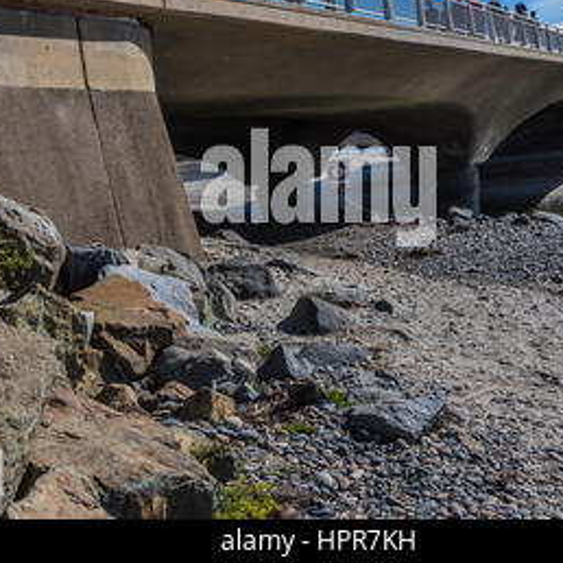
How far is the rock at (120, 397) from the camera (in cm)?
534.0
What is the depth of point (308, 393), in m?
6.113
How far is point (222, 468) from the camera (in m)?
4.672
